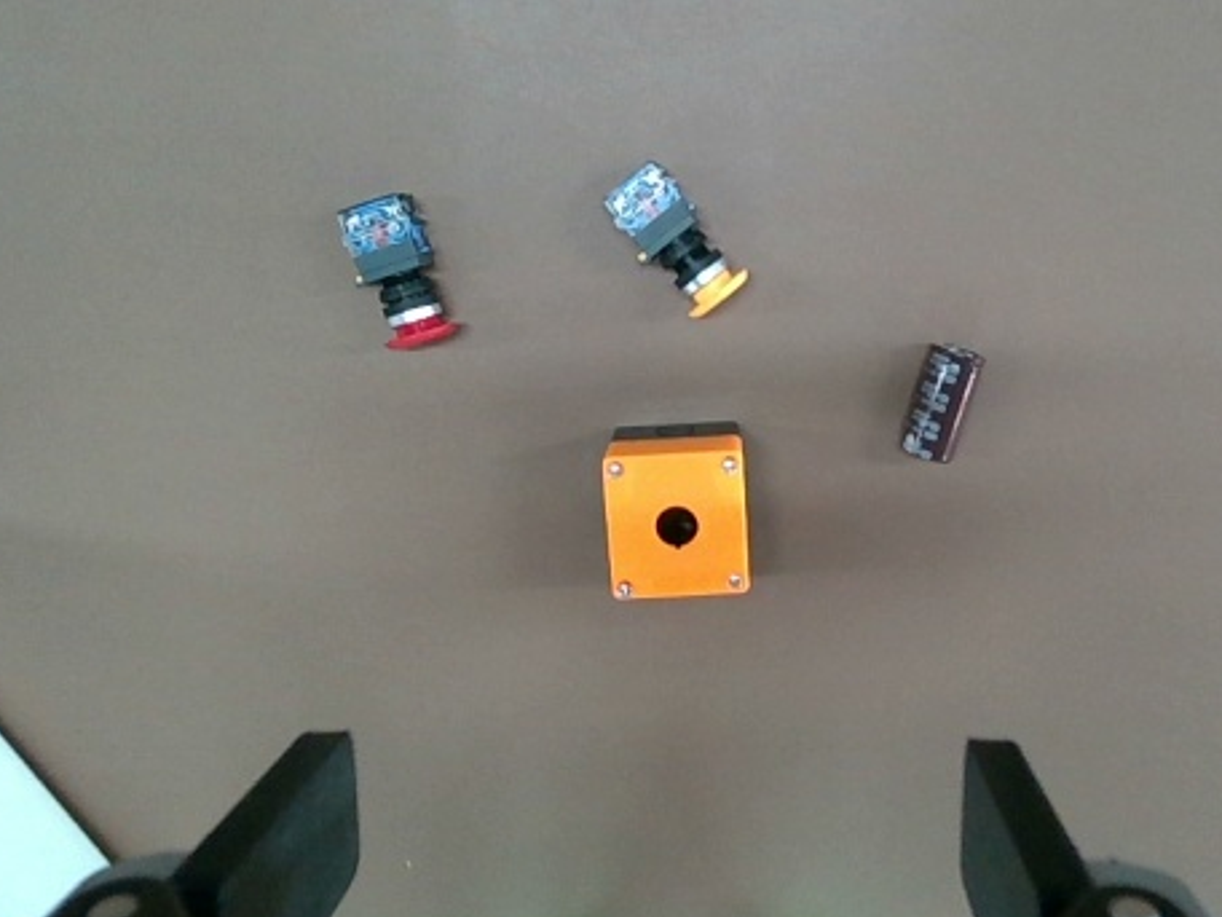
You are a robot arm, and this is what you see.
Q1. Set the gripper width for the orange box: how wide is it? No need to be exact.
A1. 0.07 meters

